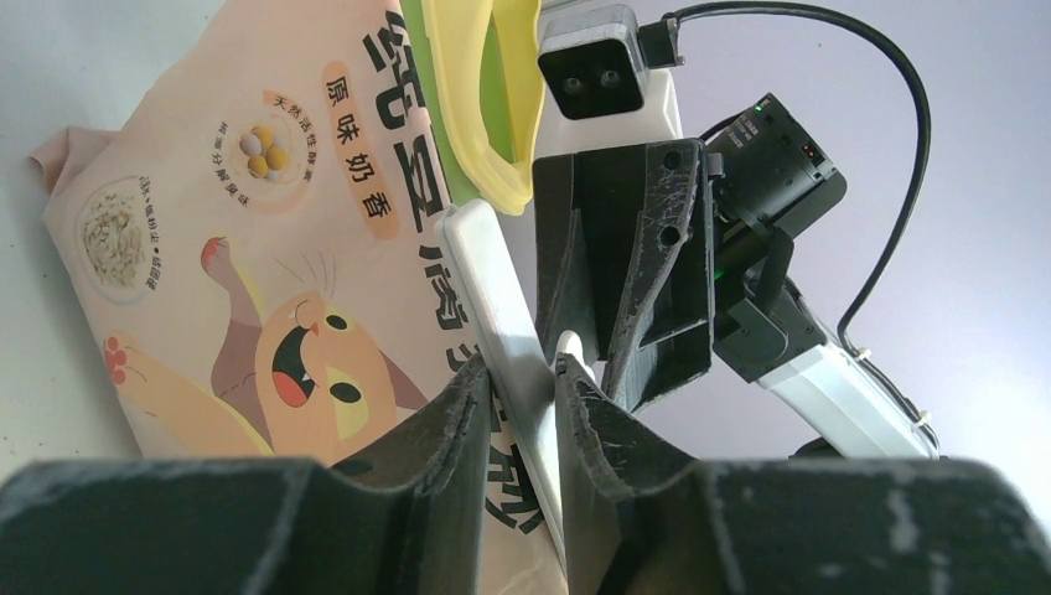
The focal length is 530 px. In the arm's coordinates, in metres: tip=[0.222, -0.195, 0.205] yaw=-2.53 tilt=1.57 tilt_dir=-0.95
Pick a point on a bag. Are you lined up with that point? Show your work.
Bag: pixel (242, 213)
Where the gripper would land if lowered straight down: (391, 385)
Gap right in the picture: about -0.040 m
Gap up in the picture: about 0.045 m
Picture right, in the arm's axes = (cos(yaw), sin(yaw)) = (cos(-2.53), sin(-2.53)) = (-0.819, -0.574)
Picture up, in the arm's axes = (-sin(yaw), cos(yaw)) = (0.574, -0.819)
Move = gap right * picture right + gap up * picture up = -0.040 * (-0.819, -0.574) + 0.045 * (0.574, -0.819) = (0.059, -0.014) m
New position = tip + move = (0.222, -0.195) + (0.059, -0.014) = (0.281, -0.209) m
Length of the move = sqrt(0.059^2 + (-0.014)^2) = 0.061 m
Lined up (within 0.02 m)? 0.061 >= 0.02, so no
